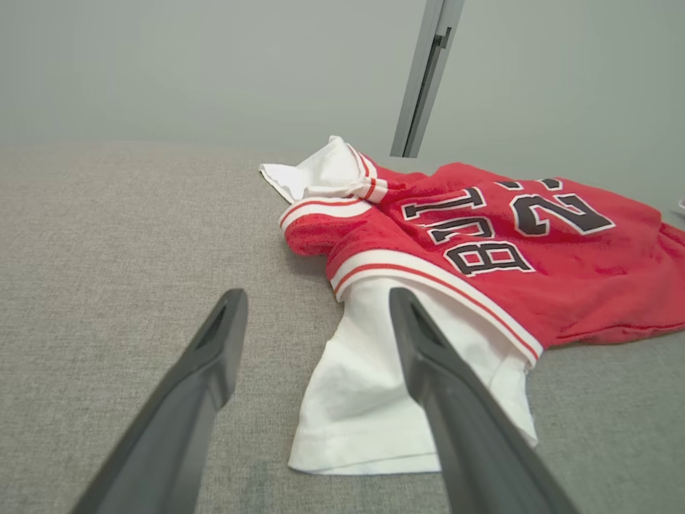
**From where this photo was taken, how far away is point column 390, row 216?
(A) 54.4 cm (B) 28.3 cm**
(B) 28.3 cm

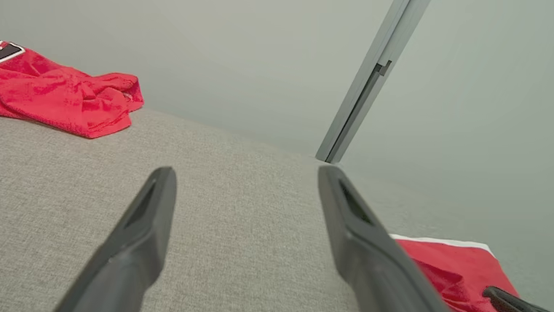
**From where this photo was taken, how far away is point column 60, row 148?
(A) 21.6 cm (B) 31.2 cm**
(B) 31.2 cm

